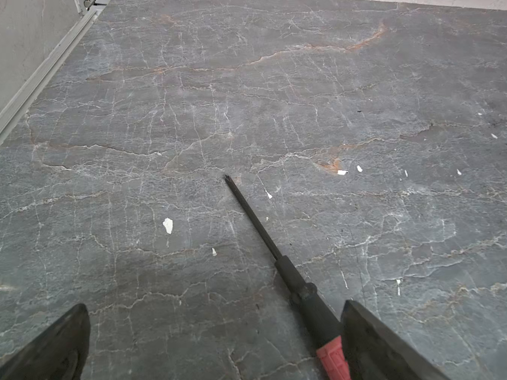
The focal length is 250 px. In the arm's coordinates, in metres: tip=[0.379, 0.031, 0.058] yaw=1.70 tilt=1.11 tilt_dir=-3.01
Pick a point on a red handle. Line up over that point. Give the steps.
Red handle: at (330, 353)
Spot straight below the gripper: (215, 340)
Gap right in the image ≈ 0.053 m
Gap up in the image ≈ -0.007 m
Image right, in the arm's axes = (cos(yaw), sin(yaw)) = (cos(1.70), sin(1.70)) = (-0.129, 0.992)
Image up, in the arm's axes = (-sin(yaw), cos(yaw)) = (-0.992, -0.129)
Move = gap right × image right + gap up × image up = 0.053 × (-0.129, 0.992) + (-0.007) × (-0.992, -0.129) = (0.000, 0.053) m
New position = tip + move = (0.379, 0.031) + (0.000, 0.053) = (0.379, 0.084) m
Distance to move = √(0.000² + 0.053²) = 0.053 m
Lined up before moving (within 0.02 m)? 0.053 ≥ 0.02, so no
